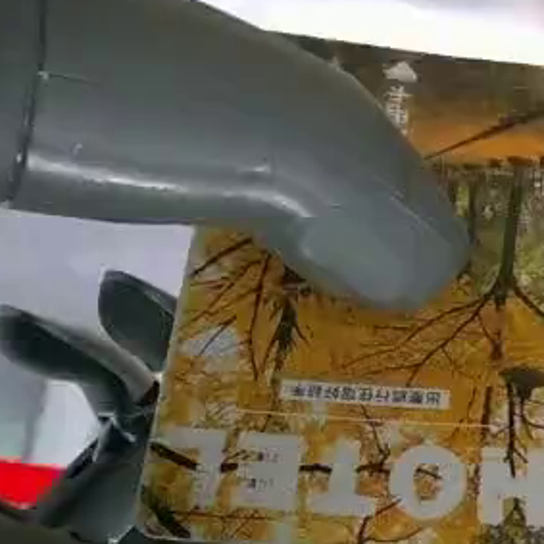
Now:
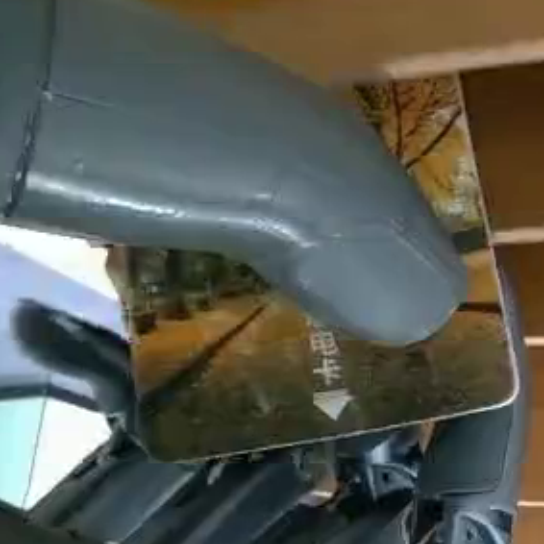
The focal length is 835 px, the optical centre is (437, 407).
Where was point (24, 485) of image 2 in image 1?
hidden
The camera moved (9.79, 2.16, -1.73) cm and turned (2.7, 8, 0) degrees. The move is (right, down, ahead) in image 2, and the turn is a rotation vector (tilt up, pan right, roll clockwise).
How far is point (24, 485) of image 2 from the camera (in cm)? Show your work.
Same point in image 1: hidden, so can't triangulate
Estimated depth ≈ 321.9 cm
